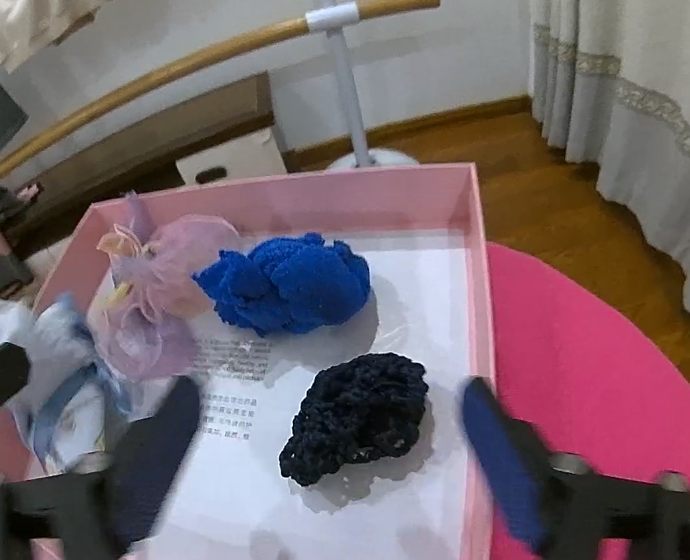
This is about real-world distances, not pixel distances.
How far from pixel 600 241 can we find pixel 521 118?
70.5 cm

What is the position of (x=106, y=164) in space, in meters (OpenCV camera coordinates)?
(-0.800, -0.392, 1.143)

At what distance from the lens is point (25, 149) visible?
87.0cm

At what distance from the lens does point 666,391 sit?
0.155 m

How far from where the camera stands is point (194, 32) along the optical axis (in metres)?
1.069

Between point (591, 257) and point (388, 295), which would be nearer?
point (388, 295)

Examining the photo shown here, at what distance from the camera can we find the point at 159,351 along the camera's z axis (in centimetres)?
21.1

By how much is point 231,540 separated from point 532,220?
1.224 metres

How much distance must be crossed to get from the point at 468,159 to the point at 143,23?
1226 millimetres

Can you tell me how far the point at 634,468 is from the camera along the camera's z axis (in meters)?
0.139

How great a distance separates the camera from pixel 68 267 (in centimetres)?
25.6

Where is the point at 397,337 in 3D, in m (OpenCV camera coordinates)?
(0.028, 0.030, 0.211)

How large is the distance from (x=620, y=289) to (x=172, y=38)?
1.578m

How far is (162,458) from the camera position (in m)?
0.085

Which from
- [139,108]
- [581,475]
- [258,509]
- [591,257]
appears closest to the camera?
[581,475]

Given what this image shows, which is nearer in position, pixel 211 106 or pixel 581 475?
pixel 581 475

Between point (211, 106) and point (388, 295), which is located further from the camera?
point (211, 106)

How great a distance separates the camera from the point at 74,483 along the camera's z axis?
0.064 m

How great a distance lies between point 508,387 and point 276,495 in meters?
0.124

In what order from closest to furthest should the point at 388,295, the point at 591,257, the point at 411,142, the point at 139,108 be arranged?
the point at 388,295, the point at 591,257, the point at 139,108, the point at 411,142

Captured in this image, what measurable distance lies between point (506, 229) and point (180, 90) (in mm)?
1197

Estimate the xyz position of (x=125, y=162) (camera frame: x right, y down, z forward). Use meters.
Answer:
(-0.699, -0.381, 1.113)

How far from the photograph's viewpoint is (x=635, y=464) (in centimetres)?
14.0
